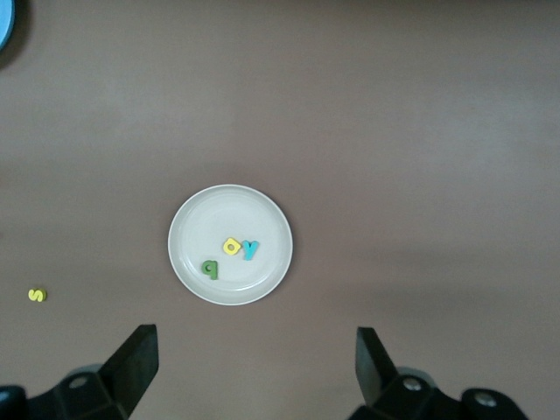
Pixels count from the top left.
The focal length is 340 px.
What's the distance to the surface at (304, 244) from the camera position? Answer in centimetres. 56.4 centimetres
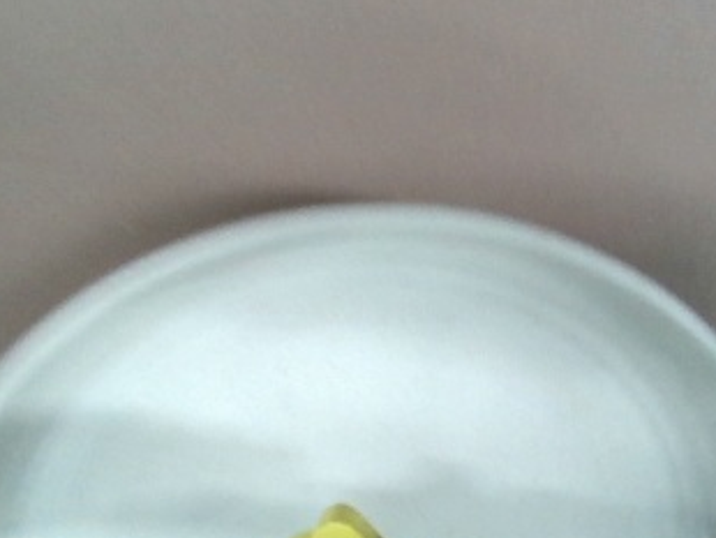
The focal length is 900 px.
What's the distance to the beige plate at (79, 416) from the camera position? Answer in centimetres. 19.5 centimetres
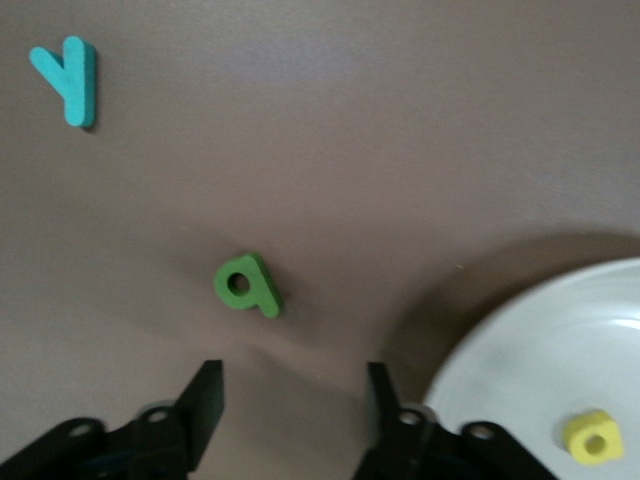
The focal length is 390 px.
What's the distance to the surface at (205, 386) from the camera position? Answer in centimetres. 13.3 centimetres
